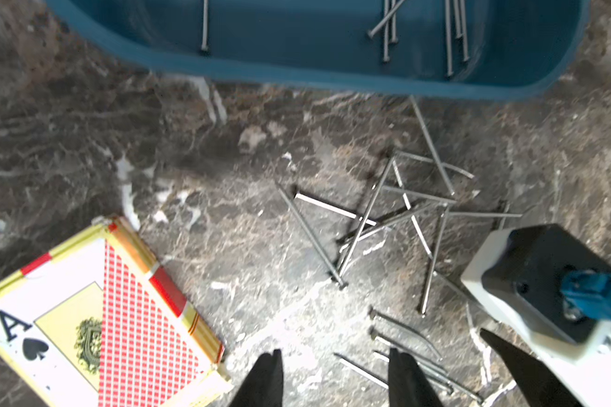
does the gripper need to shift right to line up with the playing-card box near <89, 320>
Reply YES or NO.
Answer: NO
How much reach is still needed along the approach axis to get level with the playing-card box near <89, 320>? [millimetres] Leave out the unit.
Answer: 44
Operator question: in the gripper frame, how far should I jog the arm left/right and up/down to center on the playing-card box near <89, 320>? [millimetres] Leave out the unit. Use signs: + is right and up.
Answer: -118, -31
